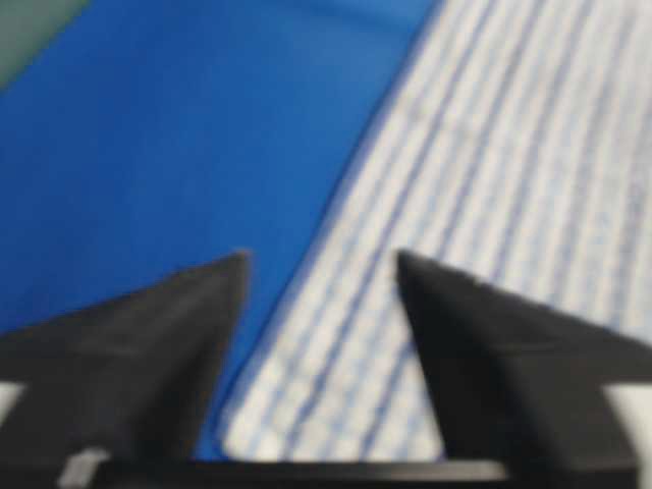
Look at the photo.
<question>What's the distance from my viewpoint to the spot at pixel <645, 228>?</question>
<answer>318 millimetres.</answer>
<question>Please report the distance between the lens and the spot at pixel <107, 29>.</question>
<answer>376 millimetres.</answer>
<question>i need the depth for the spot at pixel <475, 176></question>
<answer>332 millimetres.</answer>
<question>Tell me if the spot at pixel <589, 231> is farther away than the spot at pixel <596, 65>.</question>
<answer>No.</answer>
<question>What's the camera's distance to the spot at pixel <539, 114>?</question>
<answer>356 millimetres.</answer>
